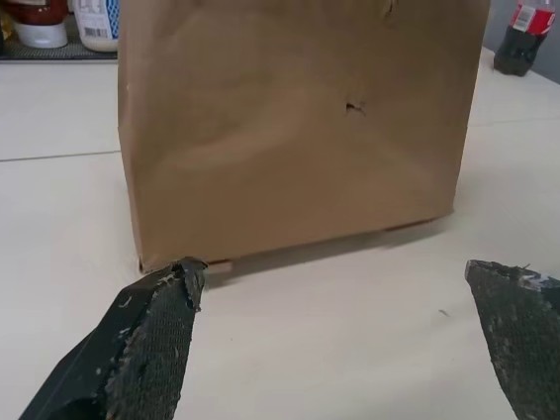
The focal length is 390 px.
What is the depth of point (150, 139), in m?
0.18
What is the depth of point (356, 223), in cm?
24.8
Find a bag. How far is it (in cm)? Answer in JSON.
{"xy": [285, 123], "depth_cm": 19.6}
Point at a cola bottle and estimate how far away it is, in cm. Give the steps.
Pixel: (533, 19)
Endpoints: (508, 27), (541, 42)
Apparent size = √((541 - 508)² + (42 - 27)²) = 36 px
True size ≈ 5.7 cm
Distance from the camera = focal length · true size / apparent size = 390 · 5.7 / 36 = 61.8 cm
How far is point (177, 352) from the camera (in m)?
0.09
